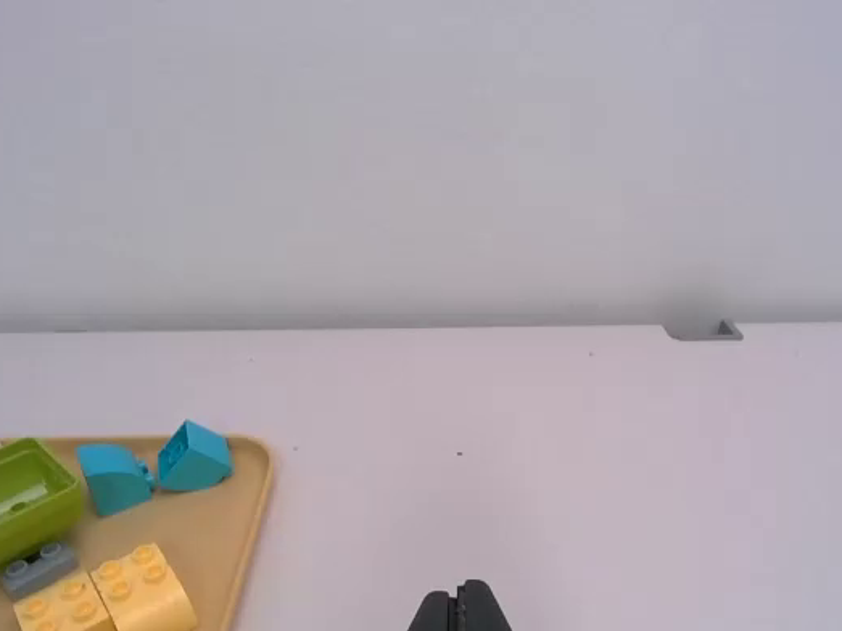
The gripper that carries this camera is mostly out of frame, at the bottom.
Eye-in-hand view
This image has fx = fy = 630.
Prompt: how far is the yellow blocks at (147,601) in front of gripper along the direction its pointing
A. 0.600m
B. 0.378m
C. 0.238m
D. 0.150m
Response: D

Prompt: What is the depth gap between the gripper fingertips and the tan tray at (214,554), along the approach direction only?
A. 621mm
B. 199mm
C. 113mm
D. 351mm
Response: B

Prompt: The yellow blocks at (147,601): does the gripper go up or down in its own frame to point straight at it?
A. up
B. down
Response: B

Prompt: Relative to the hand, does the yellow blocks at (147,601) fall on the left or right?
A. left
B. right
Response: A

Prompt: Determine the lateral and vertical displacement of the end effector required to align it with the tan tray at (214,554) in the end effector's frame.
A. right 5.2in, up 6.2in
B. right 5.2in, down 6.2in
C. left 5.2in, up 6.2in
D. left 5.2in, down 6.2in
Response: D

